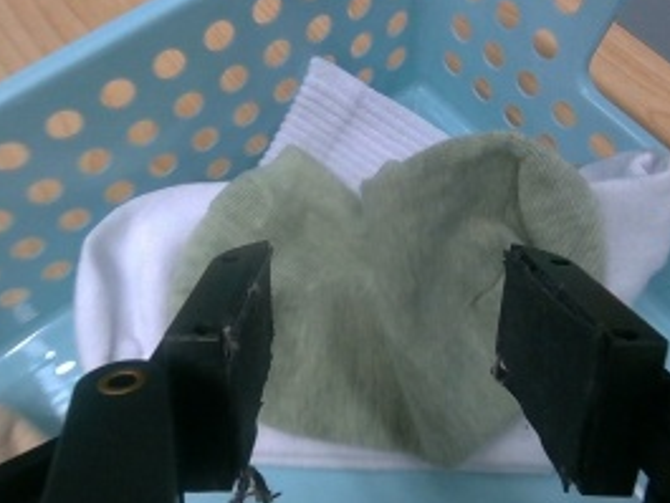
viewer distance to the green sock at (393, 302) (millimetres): 142
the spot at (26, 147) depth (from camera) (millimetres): 133
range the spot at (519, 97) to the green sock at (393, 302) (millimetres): 84
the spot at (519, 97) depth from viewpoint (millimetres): 176
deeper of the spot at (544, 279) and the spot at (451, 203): spot at (451, 203)
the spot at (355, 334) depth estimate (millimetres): 153
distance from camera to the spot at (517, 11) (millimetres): 159
